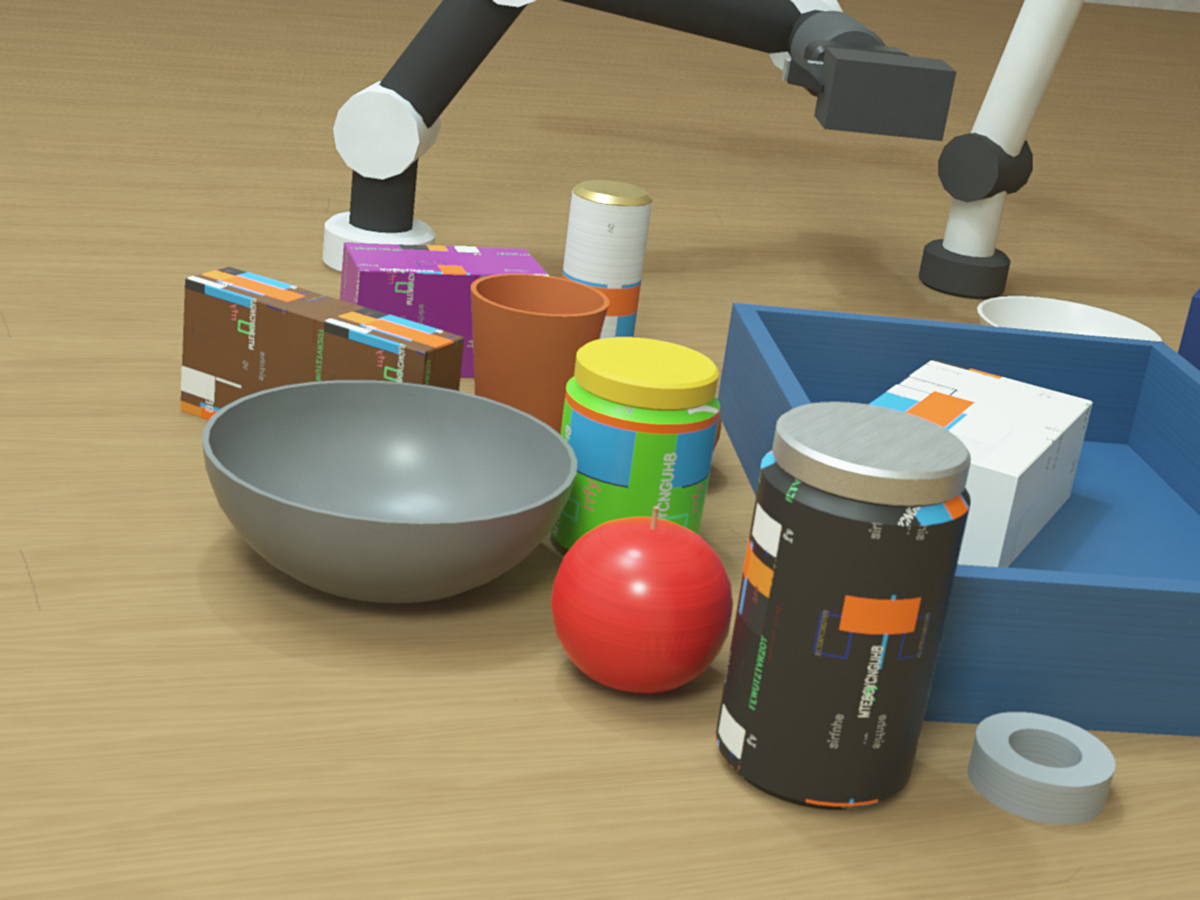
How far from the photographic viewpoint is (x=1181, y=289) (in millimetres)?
1637

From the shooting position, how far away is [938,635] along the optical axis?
70.9 centimetres

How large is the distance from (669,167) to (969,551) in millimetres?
992

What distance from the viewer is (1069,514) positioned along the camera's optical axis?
3.467ft

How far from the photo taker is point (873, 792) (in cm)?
71.7

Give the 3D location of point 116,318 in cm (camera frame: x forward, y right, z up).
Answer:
(118.6, -33.2, 9.0)

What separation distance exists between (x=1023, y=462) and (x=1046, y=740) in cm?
21.5

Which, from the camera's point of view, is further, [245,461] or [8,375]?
[8,375]

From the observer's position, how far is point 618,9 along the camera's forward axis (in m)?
1.329

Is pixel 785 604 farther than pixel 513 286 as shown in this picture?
No

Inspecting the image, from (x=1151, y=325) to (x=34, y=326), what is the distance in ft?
3.036

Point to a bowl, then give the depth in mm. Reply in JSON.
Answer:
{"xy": [388, 477], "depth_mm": 936}

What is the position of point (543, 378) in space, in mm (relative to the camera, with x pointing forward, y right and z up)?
(1011, -33, 42)

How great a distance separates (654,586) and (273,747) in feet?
0.574

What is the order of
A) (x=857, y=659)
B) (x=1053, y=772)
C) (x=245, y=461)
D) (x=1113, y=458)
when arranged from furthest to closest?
(x=1113, y=458)
(x=245, y=461)
(x=1053, y=772)
(x=857, y=659)

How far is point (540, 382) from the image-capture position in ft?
3.321

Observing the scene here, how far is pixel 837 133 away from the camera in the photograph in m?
2.176

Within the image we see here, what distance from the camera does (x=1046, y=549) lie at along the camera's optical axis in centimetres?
100.1
